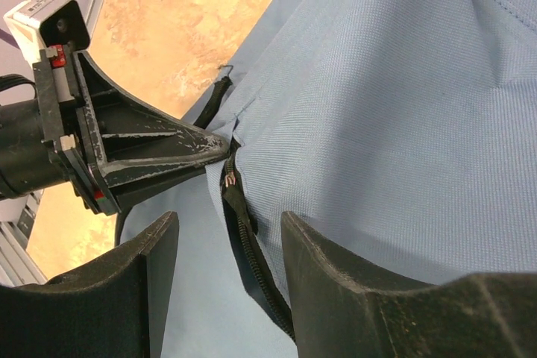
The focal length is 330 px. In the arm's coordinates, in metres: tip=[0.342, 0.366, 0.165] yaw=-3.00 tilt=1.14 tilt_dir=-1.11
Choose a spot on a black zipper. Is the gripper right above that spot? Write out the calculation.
Black zipper: pixel (234, 199)
Going straight down, the gripper lands at: (258, 219)
Offset right in the image ≈ -0.013 m
Offset up in the image ≈ 0.011 m
Image right, in the arm's axes = (cos(yaw), sin(yaw)) = (cos(-3.00), sin(-3.00)) = (-0.990, -0.141)
Image up, in the arm's axes = (-sin(yaw), cos(yaw)) = (0.141, -0.990)
Move = offset right × image right + offset up × image up = -0.013 × (-0.990, -0.141) + 0.011 × (0.141, -0.990) = (0.014, -0.009) m
Goal = tip + move = (0.342, 0.366) + (0.014, -0.009) = (0.356, 0.357) m
Distance to move = √(0.014² + (-0.009)²) = 0.017 m
Lined up (within 0.02 m)? 0.017 < 0.02, so yes
